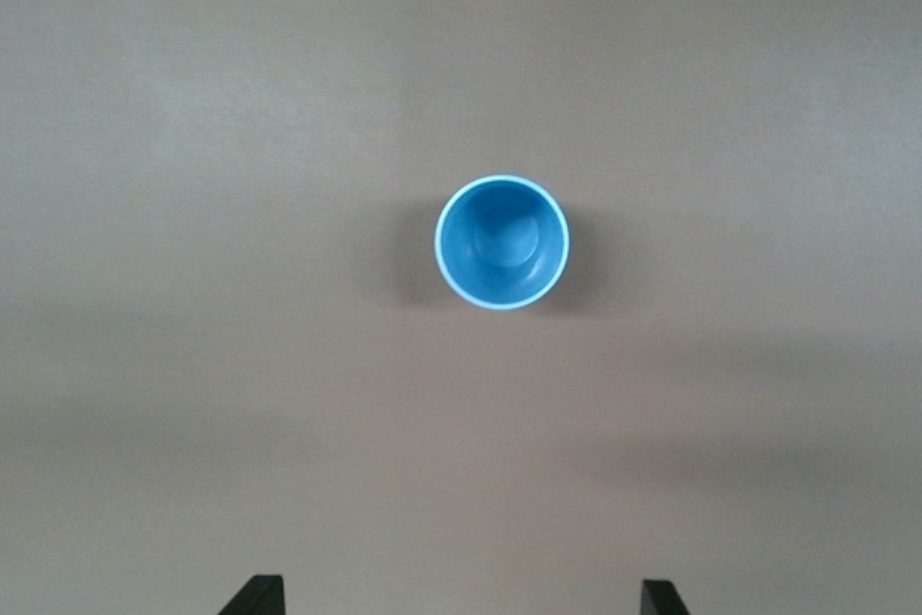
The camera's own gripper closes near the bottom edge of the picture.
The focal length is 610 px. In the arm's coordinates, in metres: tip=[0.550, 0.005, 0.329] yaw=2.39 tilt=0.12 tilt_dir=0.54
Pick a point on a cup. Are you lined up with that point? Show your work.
Cup: at (503, 242)
Going straight down, the gripper lands at: (504, 349)
Error right in the picture ≈ 0.001 m
Error up in the picture ≈ 0.083 m
Picture right, in the arm's axes = (cos(yaw), sin(yaw)) = (cos(2.39), sin(2.39)) = (-0.731, 0.683)
Picture up, in the arm's axes = (-sin(yaw), cos(yaw)) = (-0.683, -0.731)
Move = error right × picture right + error up × picture up = 0.001 × (-0.731, 0.683) + 0.083 × (-0.683, -0.731) = (-0.057, -0.060) m
Goal = tip + move = (0.550, 0.005) + (-0.057, -0.060) = (0.493, -0.055) m
Distance to move = √((-0.057)² + (-0.060)²) = 0.083 m
Lined up (within 0.02 m)? 0.083 ≥ 0.02, so no
